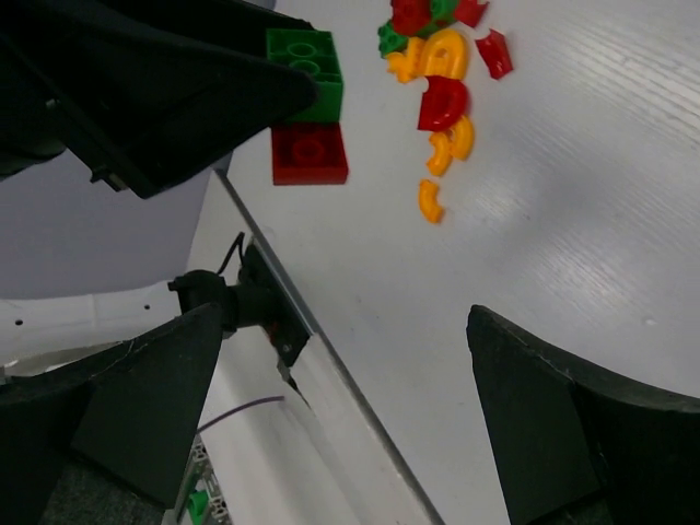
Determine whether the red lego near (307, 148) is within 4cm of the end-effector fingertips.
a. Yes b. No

b

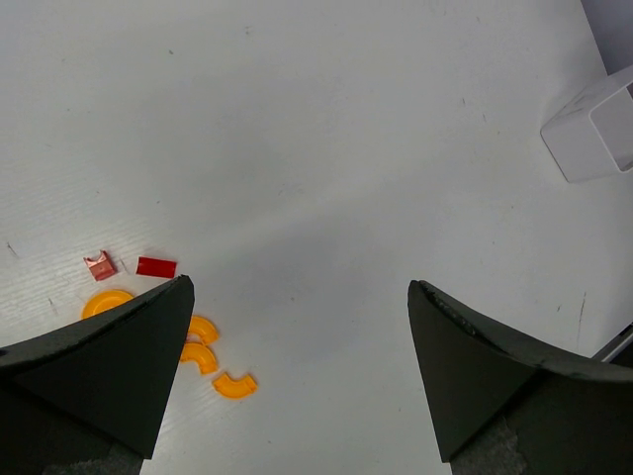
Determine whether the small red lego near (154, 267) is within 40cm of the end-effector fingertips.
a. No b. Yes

b

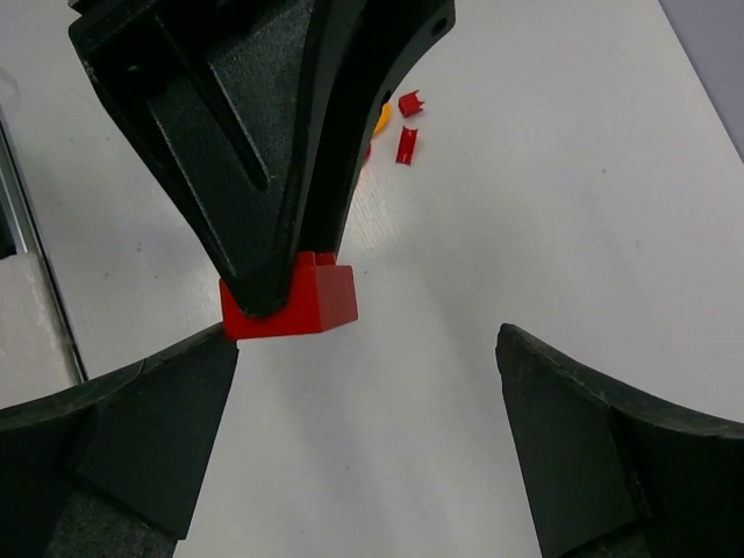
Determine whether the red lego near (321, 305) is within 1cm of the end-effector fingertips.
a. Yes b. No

b

